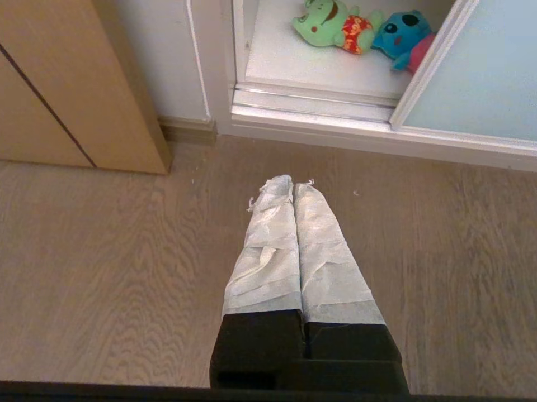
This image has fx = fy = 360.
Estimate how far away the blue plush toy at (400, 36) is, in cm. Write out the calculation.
Real size ≈ 9.2 cm
Edge pixels: (382, 24), (415, 46)
Size in pixels = √((415 − 382)² + (46 − 24)²) = 40 px
Distance from the camera = focal length × real size ÷ size in pixels = 360 × 9.2 ÷ 40 = 82.8 cm
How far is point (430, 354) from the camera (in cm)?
69.0
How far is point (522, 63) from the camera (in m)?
0.600
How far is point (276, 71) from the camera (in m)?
0.859
